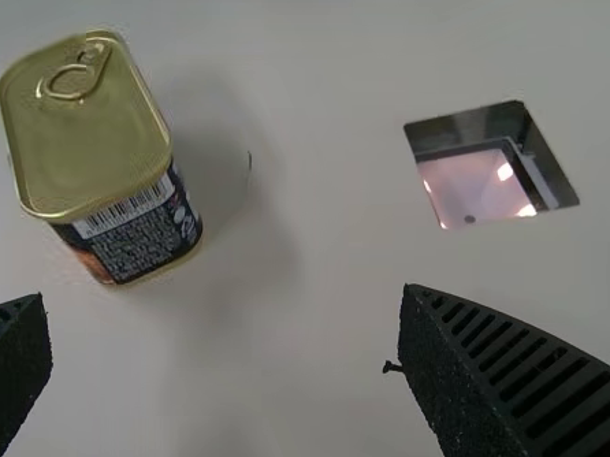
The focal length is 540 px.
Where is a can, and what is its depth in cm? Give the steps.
Position in the image: (95, 170)
Endpoints: (17, 189), (170, 135)
Size in the image = √((170 − 17)² + (189 − 135)²) = 162 px
Real size ≈ 5.7 cm
Distance from the camera = focal length × real size ÷ size in the image = 540 × 5.7 ÷ 162 = 19.0 cm
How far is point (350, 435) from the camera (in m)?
0.16
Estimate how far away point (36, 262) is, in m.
0.23
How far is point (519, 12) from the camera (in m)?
0.24
